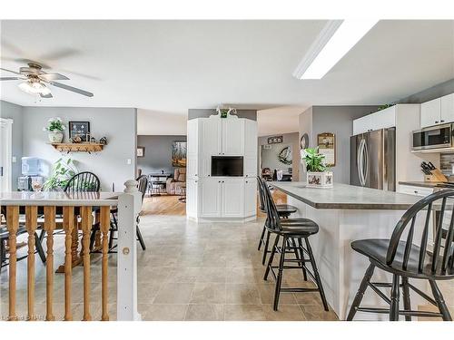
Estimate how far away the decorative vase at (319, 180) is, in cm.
253.3
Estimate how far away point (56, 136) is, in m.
5.16
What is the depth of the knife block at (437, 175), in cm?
366.6
